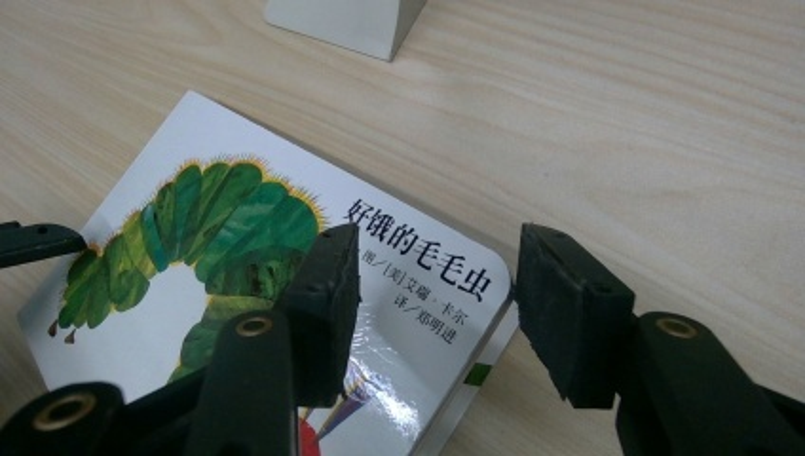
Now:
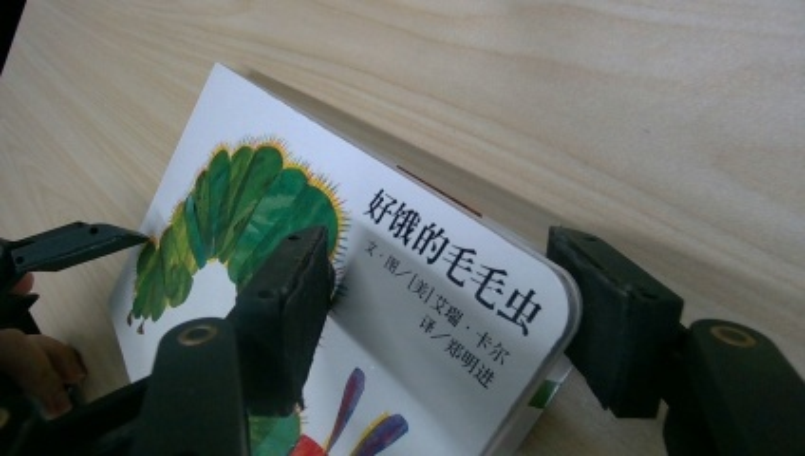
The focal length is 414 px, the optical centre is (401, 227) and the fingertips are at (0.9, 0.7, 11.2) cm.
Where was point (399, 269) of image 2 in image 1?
[375, 260]
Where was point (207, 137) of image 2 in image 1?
[175, 153]
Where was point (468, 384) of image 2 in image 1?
[435, 343]
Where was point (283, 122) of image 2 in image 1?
[263, 144]
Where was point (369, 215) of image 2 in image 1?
[348, 219]
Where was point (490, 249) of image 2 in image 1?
[452, 242]
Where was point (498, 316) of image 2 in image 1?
[458, 289]
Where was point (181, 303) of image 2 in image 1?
[132, 306]
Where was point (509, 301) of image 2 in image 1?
[467, 278]
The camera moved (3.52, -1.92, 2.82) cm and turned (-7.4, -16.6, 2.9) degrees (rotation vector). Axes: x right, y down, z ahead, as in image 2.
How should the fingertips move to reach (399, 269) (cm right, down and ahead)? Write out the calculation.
Same point in image 1: (375, 260)
Lens distortion: small
Corrected for the turn = (375, 260) rotated by (7.4, 16.6, -2.9) degrees = (497, 204)
Shift in x = 497 - 399 = 98 px
Pixels from centre = 497 - 401 = 96 px
Depth = (focal length * move right - pixels from centre * move ahead) / shift = (414 * 3.52 - 96 * 2.82) / 98 = (1457.28 - 270.72) / 98 = 1186.56 / 98 = 12.1 cm
Right of the camera = (x - centre x) * depth / focal length = (399 - 401) * 12.1 / 414 = -0.1 cm
Down from the camera = (y - centre y) * depth / focal length = (269 - 227) * 12.1 / 414 = 1.2 cm
From the fingertips = (right, down, depth) - fingertips = (-0.1, 1.2, 12.1) - (0.9, 0.7, 11.2) = (-1.0, 0.5, 0.9) cm
Would the fingertips close on that exact spot? maybe
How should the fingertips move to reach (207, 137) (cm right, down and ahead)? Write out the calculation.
Same point in image 1: (175, 153)
Lens distortion: small
Corrected for the turn = (175, 153) rotated by (7.4, 16.6, -2.9) degrees = (304, 115)
Shift in x = 304 - 207 = 97 px
Pixels from centre = 304 - 401 = -97 px
Depth = (focal length * move right - pixels from centre * move ahead) / shift = (414 * 3.52 - (-97) * 2.82) / 97 = (1457.28 - (-273.54)) / 97 = 1730.82 / 97 = 17.8 cm
Right of the camera = (x - centre x) * depth / focal length = (207 - 401) * 17.8 / 414 = -8.3 cm
Down from the camera = (y - centre y) * depth / focal length = (137 - 227) * 17.8 / 414 = -3.9 cm
From the fingertips = (right, down, depth) - fingertips = (-8.3, -3.9, 17.8) - (0.9, 0.7, 11.2) = (-9.2, -4.6, 6.6) cm
Would the fingertips close on that exact spot? no
